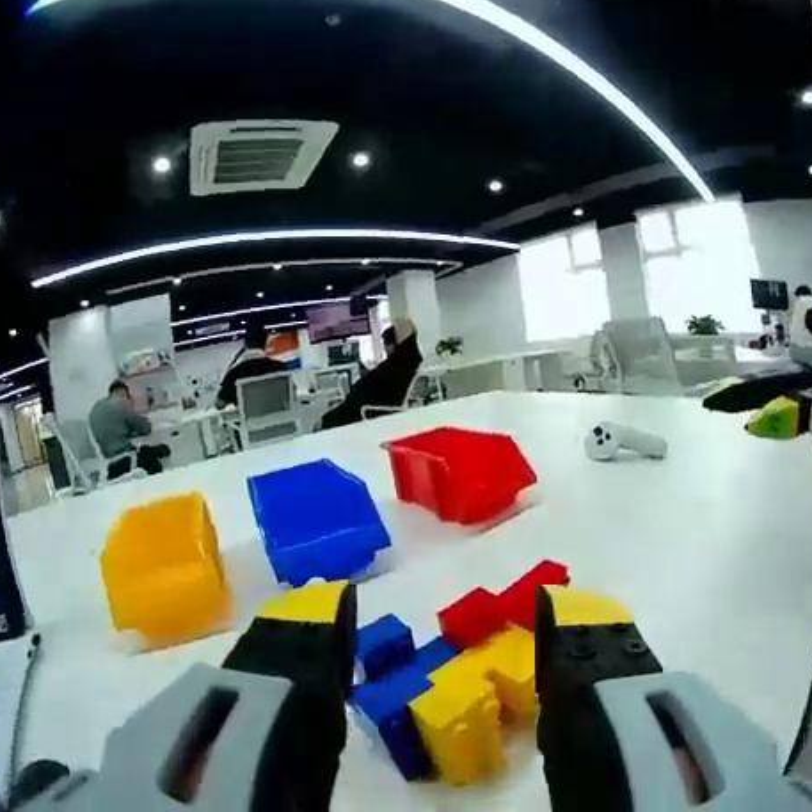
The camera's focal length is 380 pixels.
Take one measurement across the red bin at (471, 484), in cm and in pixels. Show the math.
Actual span ≈ 18.2 cm
Edges: (396, 492), (525, 458)
Span in the image = √((525 − 396)² + (492 − 458)²) = 133 px
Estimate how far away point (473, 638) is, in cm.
17.1
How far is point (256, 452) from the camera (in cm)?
92.1
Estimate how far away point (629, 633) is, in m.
0.070
